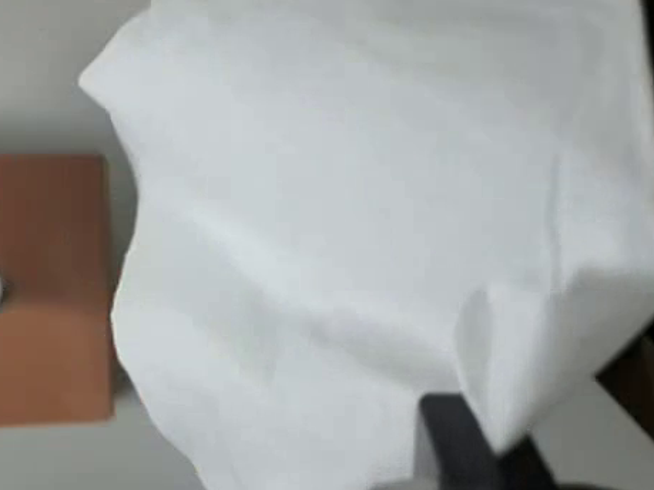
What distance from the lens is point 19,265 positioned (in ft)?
1.414

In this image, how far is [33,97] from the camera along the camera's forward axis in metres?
0.561

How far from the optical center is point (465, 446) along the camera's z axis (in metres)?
0.147

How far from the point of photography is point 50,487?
1.761ft

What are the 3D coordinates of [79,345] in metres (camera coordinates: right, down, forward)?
(-0.104, 0.042, 0.432)

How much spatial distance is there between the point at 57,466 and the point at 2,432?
0.034 metres

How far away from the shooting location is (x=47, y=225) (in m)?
0.438

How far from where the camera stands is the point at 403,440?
175mm

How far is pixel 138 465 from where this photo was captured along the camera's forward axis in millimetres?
551

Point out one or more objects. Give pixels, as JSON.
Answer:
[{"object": "napkin", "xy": [391, 148]}]

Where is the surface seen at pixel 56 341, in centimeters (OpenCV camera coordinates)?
(-11.3, 4.0, 42.9)

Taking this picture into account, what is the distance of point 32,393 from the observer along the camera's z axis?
421mm
